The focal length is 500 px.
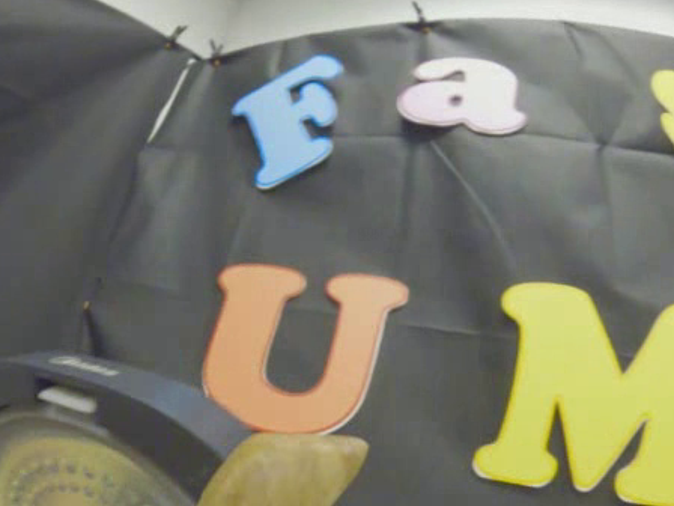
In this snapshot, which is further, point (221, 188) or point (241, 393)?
point (221, 188)

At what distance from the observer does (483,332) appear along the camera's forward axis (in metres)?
0.703

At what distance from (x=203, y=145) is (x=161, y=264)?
0.359 metres

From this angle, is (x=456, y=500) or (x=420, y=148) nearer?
(x=456, y=500)

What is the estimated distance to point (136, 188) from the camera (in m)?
1.041

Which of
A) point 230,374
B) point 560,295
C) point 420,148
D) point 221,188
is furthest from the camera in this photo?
point 221,188

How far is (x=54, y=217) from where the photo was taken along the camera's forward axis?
90.2 cm

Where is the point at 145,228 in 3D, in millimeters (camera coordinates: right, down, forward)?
(-380, -71, 967)

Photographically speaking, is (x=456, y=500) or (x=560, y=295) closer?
(x=456, y=500)

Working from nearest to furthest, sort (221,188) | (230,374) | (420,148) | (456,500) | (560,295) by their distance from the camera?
1. (456,500)
2. (560,295)
3. (230,374)
4. (420,148)
5. (221,188)

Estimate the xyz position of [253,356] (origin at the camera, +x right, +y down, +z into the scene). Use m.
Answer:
(-0.136, 0.191, 0.790)

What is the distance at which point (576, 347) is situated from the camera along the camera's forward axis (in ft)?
2.105

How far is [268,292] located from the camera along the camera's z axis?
0.846 metres

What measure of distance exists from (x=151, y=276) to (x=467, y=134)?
26.43 inches

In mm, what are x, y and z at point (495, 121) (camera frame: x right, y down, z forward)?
(307, -299, 881)

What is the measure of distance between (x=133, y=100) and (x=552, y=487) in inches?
49.84

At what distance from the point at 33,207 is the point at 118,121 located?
0.357 m

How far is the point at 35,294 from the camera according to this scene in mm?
826

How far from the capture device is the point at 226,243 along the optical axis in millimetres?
944

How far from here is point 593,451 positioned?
1.841 ft

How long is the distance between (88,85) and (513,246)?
0.998m

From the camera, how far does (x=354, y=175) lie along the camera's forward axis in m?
0.932

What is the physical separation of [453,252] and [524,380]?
249 millimetres
